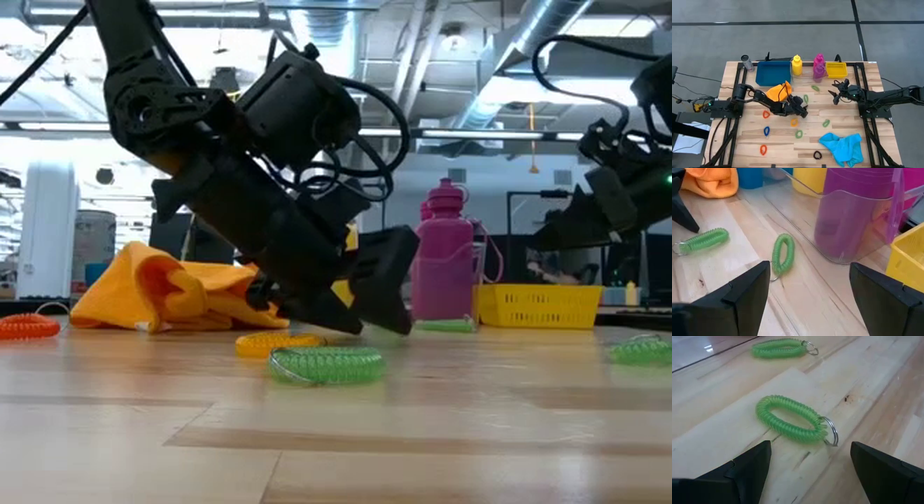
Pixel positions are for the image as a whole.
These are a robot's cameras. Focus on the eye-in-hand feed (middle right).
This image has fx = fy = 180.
Input: gripper-frame offset to the purple bottle at [854, 199]? No need to be exact.
Output: The move is 4 centimeters to the right, 3 centimeters up and 7 centimeters forward.
